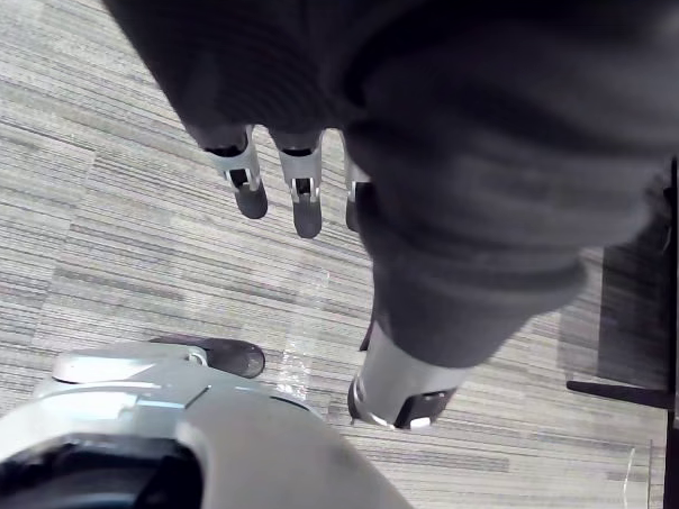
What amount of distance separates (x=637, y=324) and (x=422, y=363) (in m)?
1.145

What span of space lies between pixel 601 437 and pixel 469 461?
39.7cm

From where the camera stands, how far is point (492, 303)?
0.218 ft

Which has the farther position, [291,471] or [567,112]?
[291,471]

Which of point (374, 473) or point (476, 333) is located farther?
point (374, 473)

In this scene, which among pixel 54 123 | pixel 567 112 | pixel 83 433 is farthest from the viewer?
pixel 54 123

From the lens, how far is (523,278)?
0.208 feet

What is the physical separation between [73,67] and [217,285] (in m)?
0.384

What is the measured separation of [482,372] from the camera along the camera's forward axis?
0.693m

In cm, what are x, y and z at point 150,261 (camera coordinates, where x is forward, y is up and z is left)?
(52.2, -1.1, 28.7)

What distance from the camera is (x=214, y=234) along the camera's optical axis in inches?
21.85

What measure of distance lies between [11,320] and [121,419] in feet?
1.707

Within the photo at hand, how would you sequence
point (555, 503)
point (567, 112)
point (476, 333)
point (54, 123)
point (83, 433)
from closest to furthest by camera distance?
point (567, 112) < point (476, 333) < point (83, 433) < point (54, 123) < point (555, 503)

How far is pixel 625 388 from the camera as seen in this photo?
0.704m

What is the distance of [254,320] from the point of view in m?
0.558

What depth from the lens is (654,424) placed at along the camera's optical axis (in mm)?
839

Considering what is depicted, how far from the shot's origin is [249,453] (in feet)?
0.284

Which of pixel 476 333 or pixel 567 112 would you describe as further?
pixel 476 333

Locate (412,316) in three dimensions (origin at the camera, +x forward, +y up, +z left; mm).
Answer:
(75, -14, -16)

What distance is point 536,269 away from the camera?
2.47 inches

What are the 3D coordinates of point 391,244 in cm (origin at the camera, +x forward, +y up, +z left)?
(6.7, 0.2, -1.0)

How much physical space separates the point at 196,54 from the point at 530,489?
0.931 meters

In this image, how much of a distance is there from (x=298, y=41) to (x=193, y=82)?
3.2 centimetres
